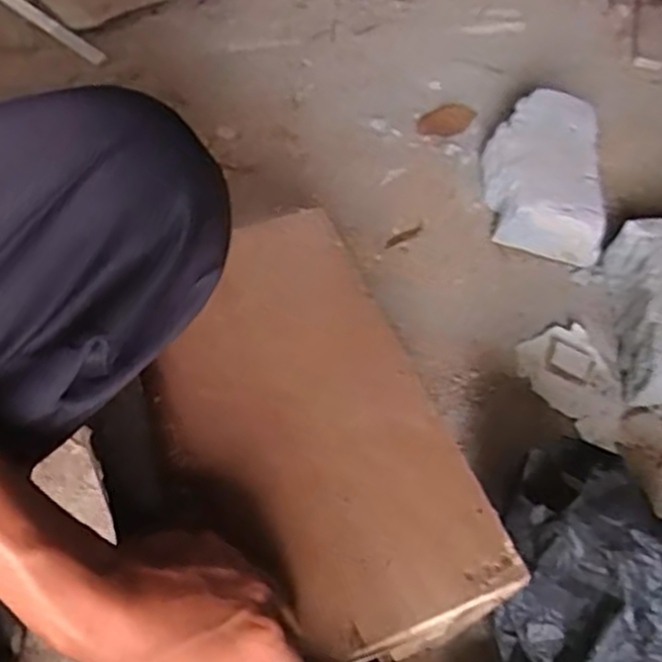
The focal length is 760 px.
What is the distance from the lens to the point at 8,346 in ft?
1.153

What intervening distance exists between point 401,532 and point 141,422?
0.568ft

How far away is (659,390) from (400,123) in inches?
17.88

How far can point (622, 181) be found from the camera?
982 millimetres

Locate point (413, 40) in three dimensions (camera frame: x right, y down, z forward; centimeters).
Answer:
(10.9, -38.7, 108.4)

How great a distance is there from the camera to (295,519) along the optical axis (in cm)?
46.1

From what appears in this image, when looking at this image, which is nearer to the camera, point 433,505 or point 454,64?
point 433,505

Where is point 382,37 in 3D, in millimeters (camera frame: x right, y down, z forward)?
(67, -388, 1073)

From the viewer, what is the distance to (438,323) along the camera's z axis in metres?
0.831

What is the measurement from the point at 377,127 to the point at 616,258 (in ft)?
1.085

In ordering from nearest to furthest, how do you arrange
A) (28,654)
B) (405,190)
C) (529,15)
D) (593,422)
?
(28,654) < (593,422) < (405,190) < (529,15)

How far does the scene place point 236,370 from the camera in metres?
0.517

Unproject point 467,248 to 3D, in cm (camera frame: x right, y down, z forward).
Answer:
(15.4, -8.9, 88.4)

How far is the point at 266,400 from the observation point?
51.0cm

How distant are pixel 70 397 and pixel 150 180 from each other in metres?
0.113

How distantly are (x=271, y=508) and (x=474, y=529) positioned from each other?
0.128 meters

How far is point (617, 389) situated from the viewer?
0.796 metres

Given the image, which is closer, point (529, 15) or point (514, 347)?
point (514, 347)

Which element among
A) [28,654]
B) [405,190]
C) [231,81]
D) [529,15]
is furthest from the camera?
[529,15]

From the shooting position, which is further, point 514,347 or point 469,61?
point 469,61

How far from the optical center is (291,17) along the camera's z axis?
3.537ft

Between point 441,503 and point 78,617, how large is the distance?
0.783 feet

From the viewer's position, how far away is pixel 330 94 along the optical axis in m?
1.008
